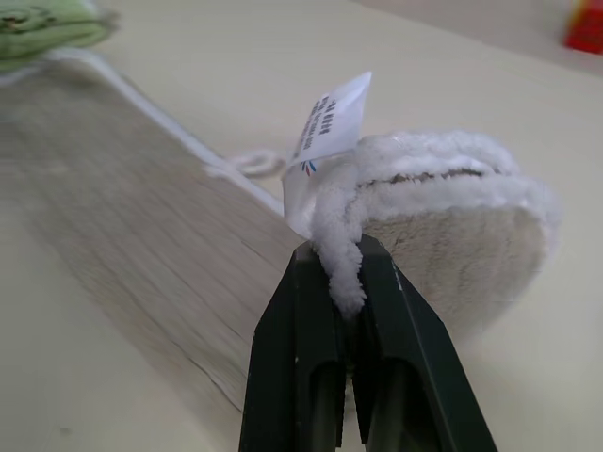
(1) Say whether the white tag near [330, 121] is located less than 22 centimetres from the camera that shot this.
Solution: Yes.
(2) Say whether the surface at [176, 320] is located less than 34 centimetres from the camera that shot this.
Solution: Yes.
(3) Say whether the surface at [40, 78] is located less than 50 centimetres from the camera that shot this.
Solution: Yes.
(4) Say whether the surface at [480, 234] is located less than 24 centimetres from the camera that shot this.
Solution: Yes.
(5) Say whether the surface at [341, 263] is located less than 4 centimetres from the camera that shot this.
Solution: No.
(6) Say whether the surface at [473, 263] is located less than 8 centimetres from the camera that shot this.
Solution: No.
